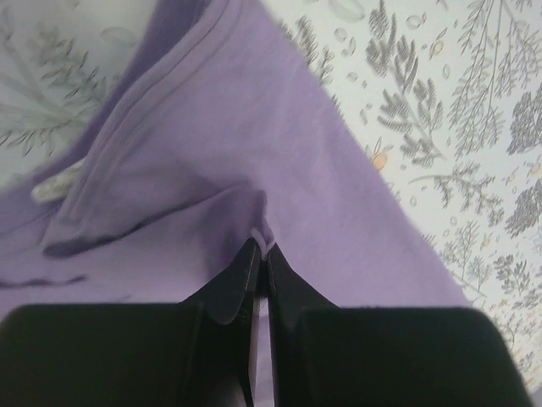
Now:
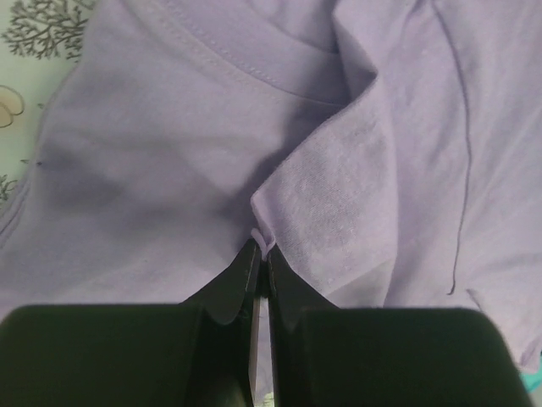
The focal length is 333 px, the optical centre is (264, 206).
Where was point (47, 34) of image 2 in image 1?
out of view
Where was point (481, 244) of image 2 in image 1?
hidden
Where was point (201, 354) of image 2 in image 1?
on the gripper
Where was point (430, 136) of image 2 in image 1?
hidden
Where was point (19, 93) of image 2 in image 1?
out of view
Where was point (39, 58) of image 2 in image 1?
out of view
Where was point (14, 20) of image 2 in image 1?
out of view
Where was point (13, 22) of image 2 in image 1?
out of view
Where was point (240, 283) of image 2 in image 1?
on the gripper
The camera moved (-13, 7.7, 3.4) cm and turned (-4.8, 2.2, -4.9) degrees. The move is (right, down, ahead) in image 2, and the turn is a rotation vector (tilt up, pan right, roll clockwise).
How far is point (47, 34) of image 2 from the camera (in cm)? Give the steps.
In image 1: out of view, so can't triangulate
Estimated depth ≈ 9.7 cm
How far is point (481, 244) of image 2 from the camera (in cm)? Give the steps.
In image 1: hidden, so can't triangulate
Estimated depth ≈ 25.5 cm
